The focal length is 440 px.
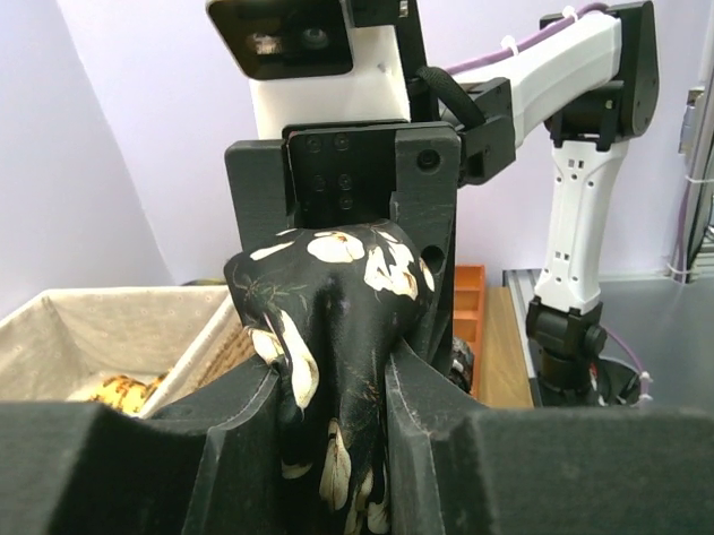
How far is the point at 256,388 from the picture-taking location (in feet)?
0.28

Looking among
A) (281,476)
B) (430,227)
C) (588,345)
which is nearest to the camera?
(281,476)

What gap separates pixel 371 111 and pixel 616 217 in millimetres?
755

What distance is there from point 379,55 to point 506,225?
2.378ft

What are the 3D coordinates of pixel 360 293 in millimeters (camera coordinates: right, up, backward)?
(1, -6, -104)

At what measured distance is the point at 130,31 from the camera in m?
0.78

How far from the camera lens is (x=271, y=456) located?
82mm

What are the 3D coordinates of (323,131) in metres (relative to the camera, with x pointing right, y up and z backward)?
(-0.012, 0.048, -0.157)

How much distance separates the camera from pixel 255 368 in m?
0.10

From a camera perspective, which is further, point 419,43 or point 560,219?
point 560,219

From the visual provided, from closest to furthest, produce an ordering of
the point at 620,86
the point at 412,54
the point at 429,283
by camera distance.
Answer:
the point at 429,283 < the point at 412,54 < the point at 620,86

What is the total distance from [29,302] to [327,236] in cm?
75.2

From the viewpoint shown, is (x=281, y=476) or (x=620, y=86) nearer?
(x=281, y=476)

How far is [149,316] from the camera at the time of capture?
682 mm

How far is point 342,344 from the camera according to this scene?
0.10m

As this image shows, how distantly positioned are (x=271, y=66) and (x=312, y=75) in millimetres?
16

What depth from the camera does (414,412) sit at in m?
0.07

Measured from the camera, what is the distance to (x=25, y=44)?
2.340 feet

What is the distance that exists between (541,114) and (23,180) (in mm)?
756

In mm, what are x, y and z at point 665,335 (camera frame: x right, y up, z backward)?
(469, -103, -660)

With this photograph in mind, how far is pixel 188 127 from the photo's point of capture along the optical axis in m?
0.85

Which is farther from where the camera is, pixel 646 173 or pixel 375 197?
pixel 646 173

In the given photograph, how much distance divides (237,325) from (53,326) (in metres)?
0.34
